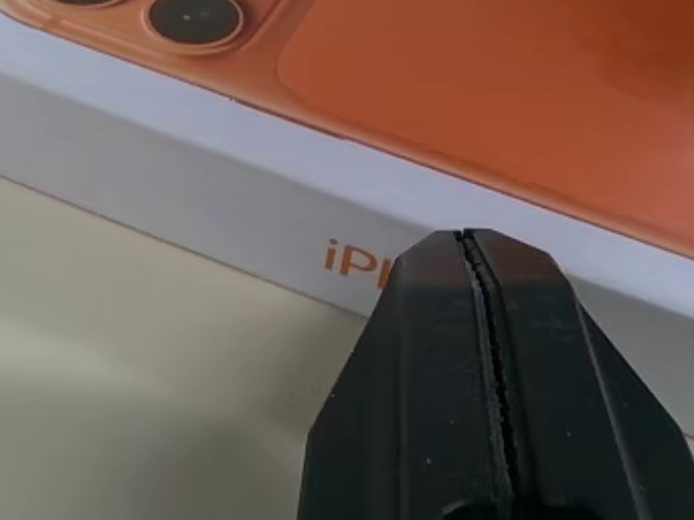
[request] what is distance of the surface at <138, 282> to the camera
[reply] 4.8 inches
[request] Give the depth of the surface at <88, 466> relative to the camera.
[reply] 4.0 inches
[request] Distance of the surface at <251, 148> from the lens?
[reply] 4.1 inches
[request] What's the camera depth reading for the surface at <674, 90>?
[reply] 4.9 inches
